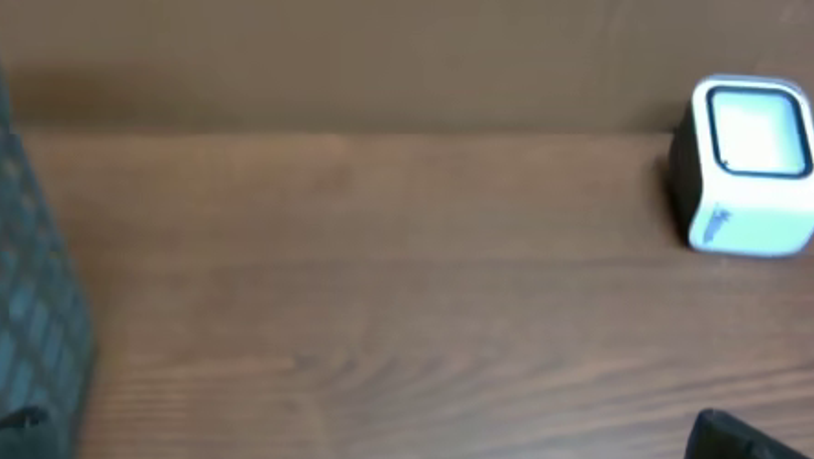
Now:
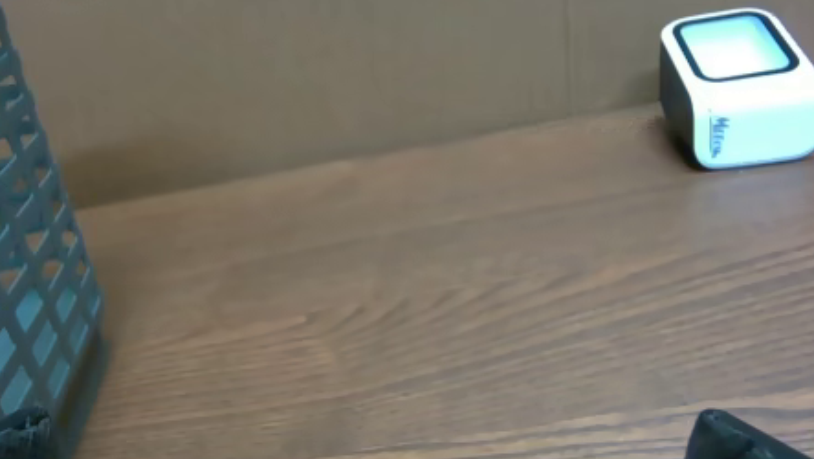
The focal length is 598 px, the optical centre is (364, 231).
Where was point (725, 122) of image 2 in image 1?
[726, 215]
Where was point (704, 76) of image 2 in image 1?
[722, 161]
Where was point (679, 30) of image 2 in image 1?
[712, 95]
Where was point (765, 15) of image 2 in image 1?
[797, 100]
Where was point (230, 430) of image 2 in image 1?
out of view
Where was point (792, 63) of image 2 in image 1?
[806, 168]
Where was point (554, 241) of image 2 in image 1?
[540, 312]
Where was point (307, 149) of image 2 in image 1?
[299, 111]
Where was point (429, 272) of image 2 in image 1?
[419, 327]
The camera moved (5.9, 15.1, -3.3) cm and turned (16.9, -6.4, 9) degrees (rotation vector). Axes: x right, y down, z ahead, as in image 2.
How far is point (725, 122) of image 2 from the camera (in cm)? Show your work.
In image 1: (726, 215)
Lens distortion: small
With the camera's turn undone = (726, 215) rotated by (-16.9, 6.4, -9) degrees = (841, 331)
Disparity in y = 331 - 122 = 209 px
Pixels from centre = 331 - 231 = 100 px
Depth = (focal length · move down - pixels from centre · move ahead) / disparity = (598 · 15.1 - 100 · (-3.3)) / 209 = (9029.8 - (-330)) / 209 = 9359.8 / 209 = 44.8 cm
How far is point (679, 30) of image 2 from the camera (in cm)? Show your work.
In image 1: (712, 95)
Lens distortion: small
With the camera's turn undone = (712, 95) rotated by (-16.9, 6.4, -9) degrees = (779, 210)
Disparity in y = 210 - 30 = 180 px
Pixels from centre = 210 - 231 = -21 px
Depth = (focal length · move down - pixels from centre · move ahead) / disparity = (598 · 15.1 - (-21) · (-3.3)) / 180 = (9029.8 - 69.3) / 180 = 8960.5 / 180 = 49.8 cm
